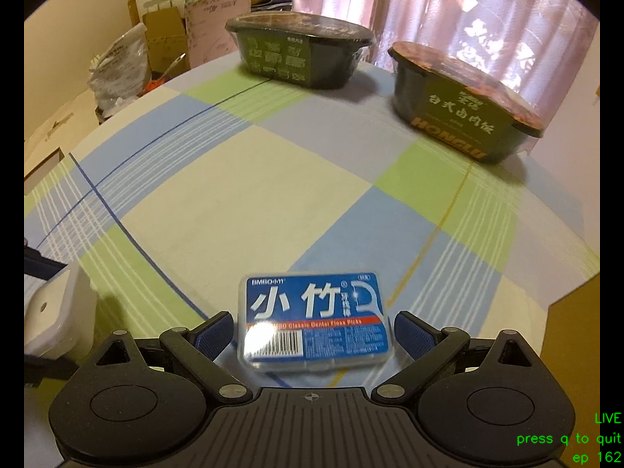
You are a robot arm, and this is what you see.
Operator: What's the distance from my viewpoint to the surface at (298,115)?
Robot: The camera depth at the surface at (298,115) is 0.262m.
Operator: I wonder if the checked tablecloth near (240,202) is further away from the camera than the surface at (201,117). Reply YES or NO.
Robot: NO.
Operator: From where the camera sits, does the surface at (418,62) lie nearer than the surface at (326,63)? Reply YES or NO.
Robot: YES.
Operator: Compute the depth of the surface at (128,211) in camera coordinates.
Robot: In camera coordinates, the surface at (128,211) has a depth of 0.189m.
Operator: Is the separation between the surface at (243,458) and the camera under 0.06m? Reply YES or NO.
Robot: YES.
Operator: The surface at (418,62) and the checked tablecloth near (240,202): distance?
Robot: distance from the surface at (418,62) to the checked tablecloth near (240,202) is roughly 0.217m
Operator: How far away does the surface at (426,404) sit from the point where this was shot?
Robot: Along the camera's viewing axis, the surface at (426,404) is 0.051m out.
